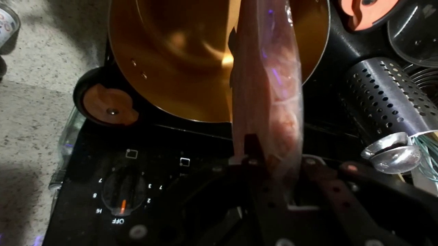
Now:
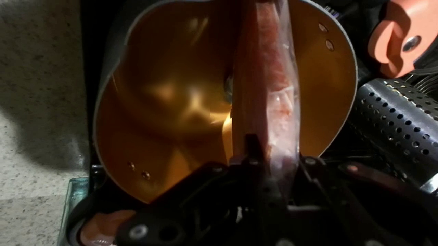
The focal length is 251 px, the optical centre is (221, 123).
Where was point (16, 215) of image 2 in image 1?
[37, 99]
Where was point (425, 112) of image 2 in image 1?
[403, 92]
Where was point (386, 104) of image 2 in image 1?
[373, 80]
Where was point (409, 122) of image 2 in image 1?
[386, 98]
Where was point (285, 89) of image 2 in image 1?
moved
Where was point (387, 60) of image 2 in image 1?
[352, 13]
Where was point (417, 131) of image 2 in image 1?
[390, 106]
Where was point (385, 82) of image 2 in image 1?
[381, 62]
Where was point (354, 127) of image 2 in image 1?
[341, 99]
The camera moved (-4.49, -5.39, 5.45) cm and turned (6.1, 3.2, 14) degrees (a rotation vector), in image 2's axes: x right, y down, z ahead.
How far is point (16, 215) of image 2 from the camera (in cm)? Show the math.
In image 1: (37, 99)
Lens distortion: small
Without the rotation = (37, 99) rotated by (-6.1, -3.2, -14) degrees = (17, 174)
Shift in y = 174 - 215 = -41 px
Pixels from centre = 174 - 123 = 51 px
Depth = (focal length * move down - pixels from centre * move ahead) / shift = (251 * (-5.39) - 51 * 5.45) / (-41) = (-1352.89 - 277.95) / (-41) = -1630.84 / (-41) = 39.8 cm
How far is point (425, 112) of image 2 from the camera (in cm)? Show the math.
In image 1: (403, 92)
Lens distortion: small
Without the rotation = (403, 92) rotated by (-6.1, -3.2, -14) degrees = (371, 80)
Shift in x = 371 - 425 = -54 px
Pixels from centre = 371 - 221 = 150 px
Depth = (focal length * move right - pixels from centre * move ahead) / shift = (251 * (-4.49) - 150 * 5.45) / (-54) = (-1126.99 - 817.5) / (-54) = -1944.49 / (-54) = 36.0 cm
